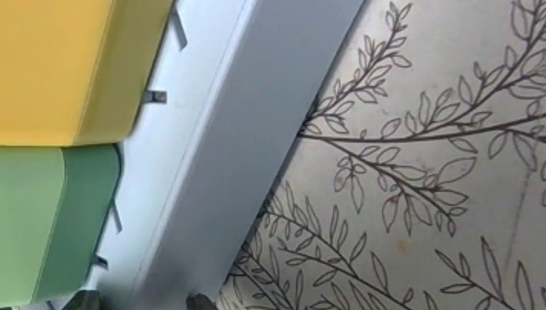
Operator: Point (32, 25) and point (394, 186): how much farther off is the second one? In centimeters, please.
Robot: 2.1 centimetres
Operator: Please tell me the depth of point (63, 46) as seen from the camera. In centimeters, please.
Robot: 10.5 centimetres
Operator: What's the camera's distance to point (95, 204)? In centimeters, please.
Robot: 13.0 centimetres
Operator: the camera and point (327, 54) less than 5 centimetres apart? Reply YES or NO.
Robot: NO
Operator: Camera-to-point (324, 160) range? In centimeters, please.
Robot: 13.2 centimetres
